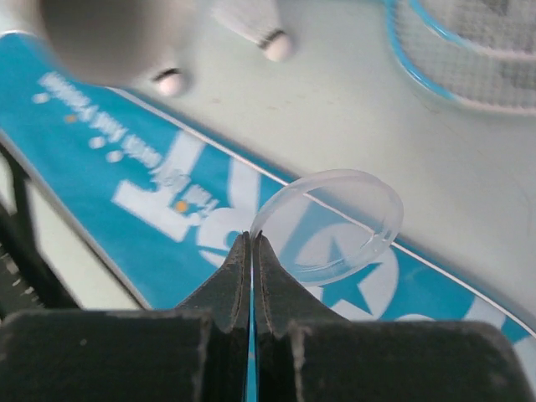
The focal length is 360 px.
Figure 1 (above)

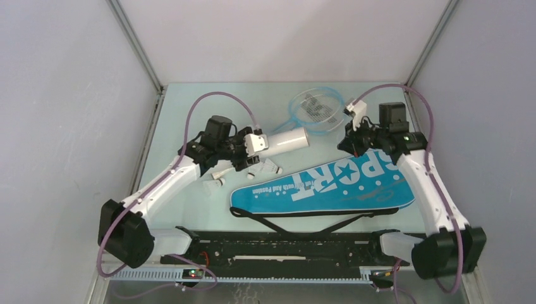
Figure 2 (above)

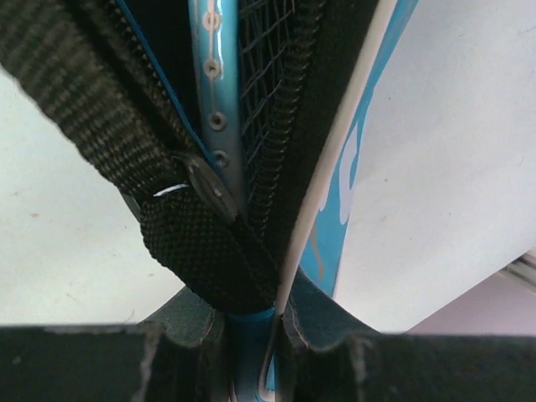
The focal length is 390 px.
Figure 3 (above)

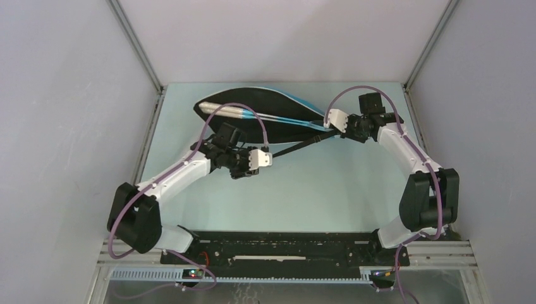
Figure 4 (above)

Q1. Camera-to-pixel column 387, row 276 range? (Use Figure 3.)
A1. The range from the camera to pixel column 387, row 276 is 39.6 centimetres.

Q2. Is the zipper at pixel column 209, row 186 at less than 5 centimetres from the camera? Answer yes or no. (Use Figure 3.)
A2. no

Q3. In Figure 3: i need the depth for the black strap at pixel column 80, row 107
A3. The distance from the camera to the black strap at pixel column 80, row 107 is 5.7 centimetres.

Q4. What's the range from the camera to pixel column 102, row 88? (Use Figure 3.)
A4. Pixel column 102, row 88 sits 5.6 centimetres from the camera.

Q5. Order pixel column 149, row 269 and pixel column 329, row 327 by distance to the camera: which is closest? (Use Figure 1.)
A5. From the camera's viewpoint, the closer of pixel column 149, row 269 and pixel column 329, row 327 is pixel column 329, row 327.

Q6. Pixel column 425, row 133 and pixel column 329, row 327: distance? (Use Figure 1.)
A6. The distance from pixel column 425, row 133 to pixel column 329, row 327 is 35.2 centimetres.

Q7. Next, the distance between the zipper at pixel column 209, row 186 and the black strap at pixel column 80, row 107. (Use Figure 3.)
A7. Going straight from the zipper at pixel column 209, row 186 to the black strap at pixel column 80, row 107 covers 2.4 centimetres.

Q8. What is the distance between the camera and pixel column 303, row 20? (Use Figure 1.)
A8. The z-distance from the camera to pixel column 303, row 20 is 36.6 centimetres.

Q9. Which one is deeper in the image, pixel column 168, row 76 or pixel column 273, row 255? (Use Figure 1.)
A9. As for pixel column 273, row 255 and pixel column 168, row 76, the farther away is pixel column 168, row 76.

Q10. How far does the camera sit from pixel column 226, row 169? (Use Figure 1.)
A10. Pixel column 226, row 169 is at a depth of 34.8 centimetres.

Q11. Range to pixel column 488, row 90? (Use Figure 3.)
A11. Looking through the camera, pixel column 488, row 90 is about 35.6 centimetres away.

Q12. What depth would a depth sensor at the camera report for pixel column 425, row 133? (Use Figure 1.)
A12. The z-distance from the camera to pixel column 425, row 133 is 34.6 centimetres.

